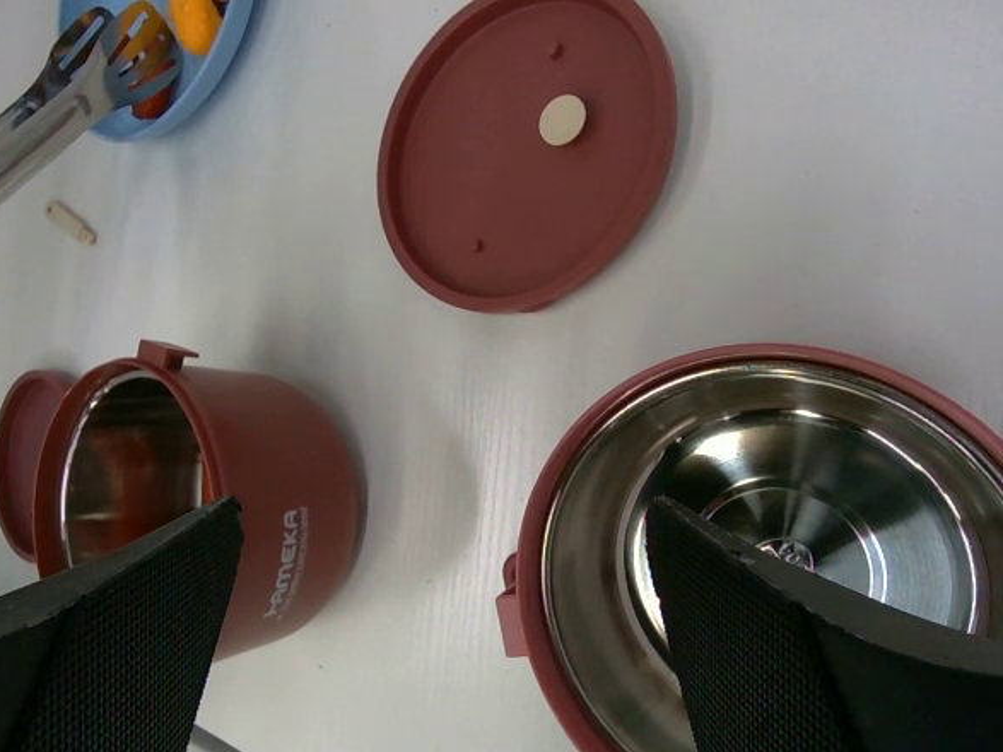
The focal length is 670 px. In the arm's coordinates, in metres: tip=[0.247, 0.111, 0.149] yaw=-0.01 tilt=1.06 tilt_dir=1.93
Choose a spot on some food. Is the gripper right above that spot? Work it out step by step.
Food: at (192, 24)
Where the gripper would land: (588, 494)
Gap right in the picture ≈ -0.255 m
Gap up in the picture ≈ 0.274 m
Picture right, in the arm's axes = (cos(yaw), sin(yaw)) = (cos(-0.01), sin(-0.01)) = (1.000, -0.010)
Picture up, in the arm's axes = (-sin(yaw), cos(yaw)) = (0.010, 1.000)
Move = gap right × picture right + gap up × picture up = -0.255 × (1.000, -0.010) + 0.274 × (0.010, 1.000) = (-0.252, 0.277) m
New position = tip + move = (0.247, 0.111) + (-0.252, 0.277) = (-0.005, 0.388) m
Length of the move = √((-0.252)² + 0.277²) = 0.374 m
Lined up (within 0.02 m)? 0.374 ≥ 0.02, so no
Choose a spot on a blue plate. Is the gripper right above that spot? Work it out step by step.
Blue plate: at (200, 77)
Where the gripper would land: (588, 494)
Gap right in the picture ≈ -0.244 m
Gap up in the picture ≈ 0.238 m
Picture right, in the arm's axes = (cos(yaw), sin(yaw)) = (cos(-0.01), sin(-0.01)) = (1.000, -0.010)
Picture up, in the arm's axes = (-sin(yaw), cos(yaw)) = (0.010, 1.000)
Move = gap right × picture right + gap up × picture up = -0.244 × (1.000, -0.010) + 0.238 × (0.010, 1.000) = (-0.242, 0.240) m
New position = tip + move = (0.247, 0.111) + (-0.242, 0.240) = (0.005, 0.351) m
Length of the move = √((-0.242)² + 0.240²) = 0.341 m
Lined up (within 0.02 m)? 0.341 ≥ 0.02, so no
